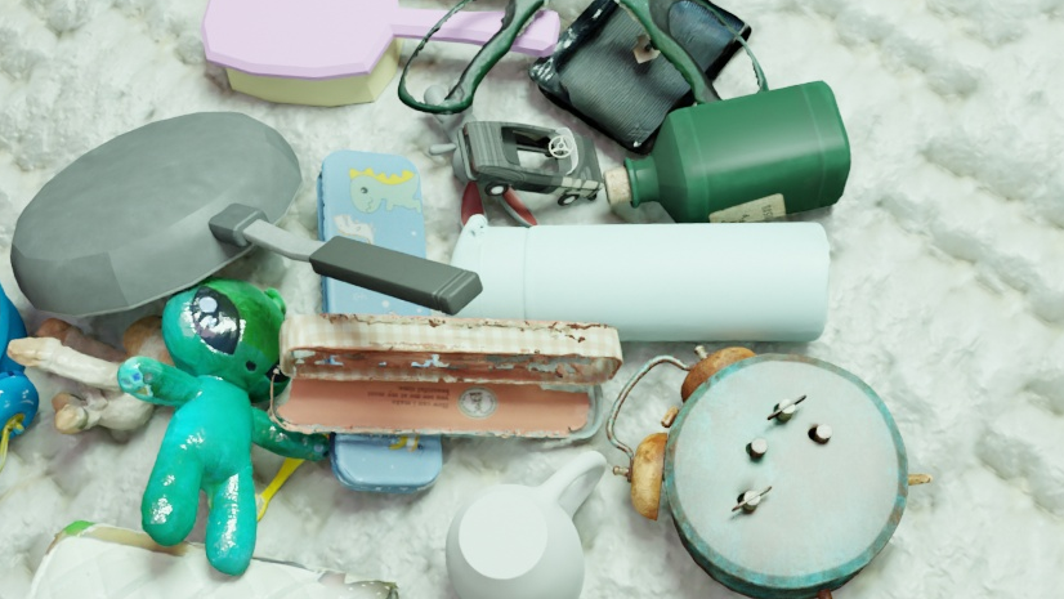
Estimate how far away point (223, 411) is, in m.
0.606
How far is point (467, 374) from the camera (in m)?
0.607
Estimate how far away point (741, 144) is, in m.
0.647
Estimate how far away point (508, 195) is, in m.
0.705
